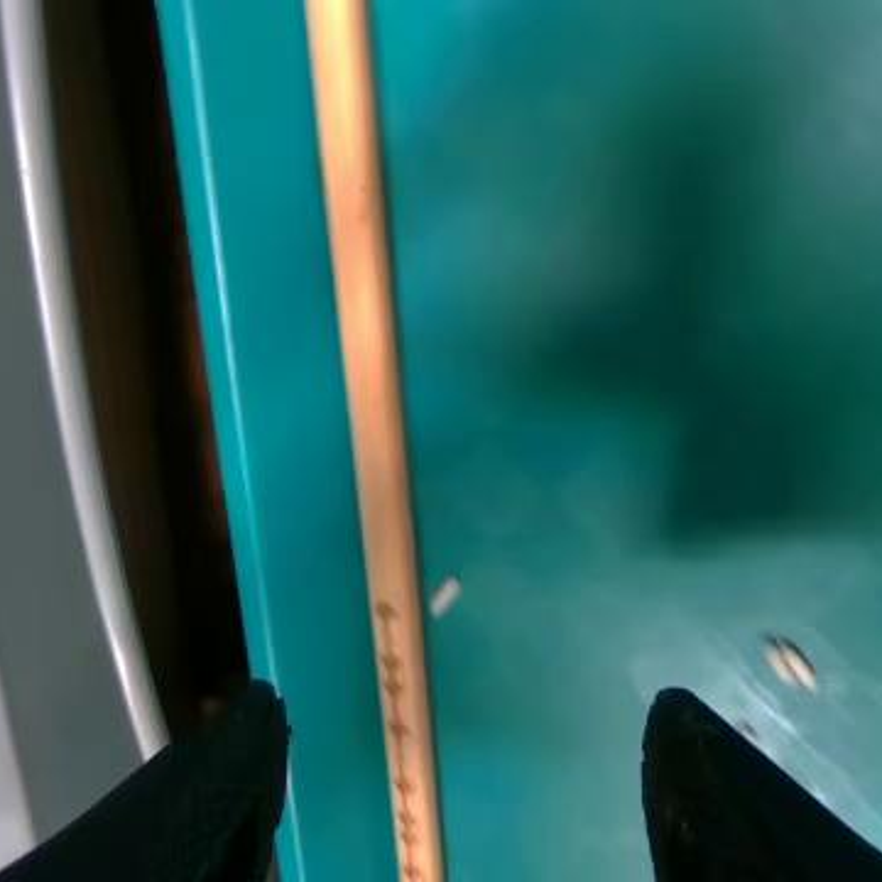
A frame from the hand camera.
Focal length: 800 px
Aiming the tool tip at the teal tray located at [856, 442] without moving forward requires five centimetres right and three centimetres up.
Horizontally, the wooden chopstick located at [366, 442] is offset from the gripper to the left.
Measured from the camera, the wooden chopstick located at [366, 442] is twelve centimetres away.
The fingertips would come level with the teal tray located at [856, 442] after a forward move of two centimetres.
